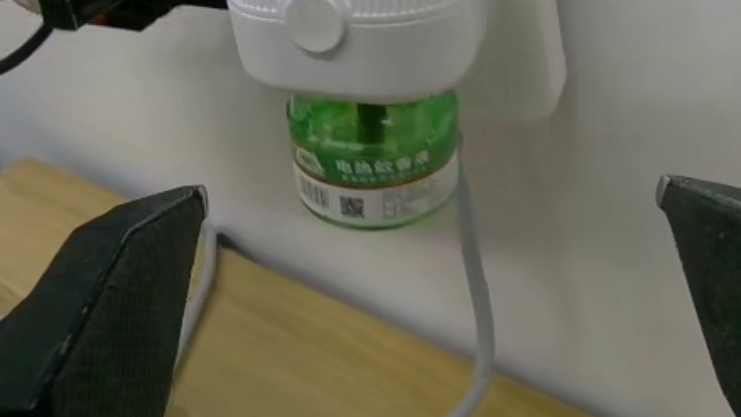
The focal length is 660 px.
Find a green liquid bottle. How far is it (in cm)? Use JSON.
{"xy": [375, 164], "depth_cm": 16.2}
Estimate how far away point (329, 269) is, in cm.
42.7
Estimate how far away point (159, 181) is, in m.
0.523
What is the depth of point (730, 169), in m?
0.224
